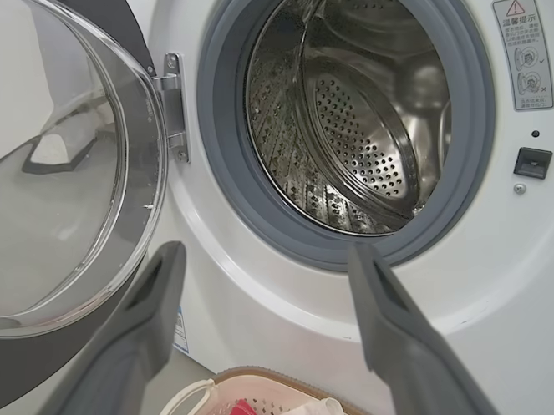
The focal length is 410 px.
Of the point at (522, 106) and the drum seen at (358, 127), the one with the larger depth is the drum seen at (358, 127).
Seen from the camera, the point at (510, 242) lies at a depth of 349 millimeters.
Of the point at (272, 351) and the point at (461, 119), the one nearer the lens is the point at (461, 119).
The extra depth of the point at (119, 23) over the point at (502, 321) is 56 millimeters.
Relative to the camera, the point at (536, 382) sits at a depth of 356 millimeters.
The real-world distance between the point at (119, 23) and the drum seen at (358, 127) is approximately 402 millimeters.
The straight-line distance between the point at (510, 242) and the point at (502, 321) is 69 millimeters.
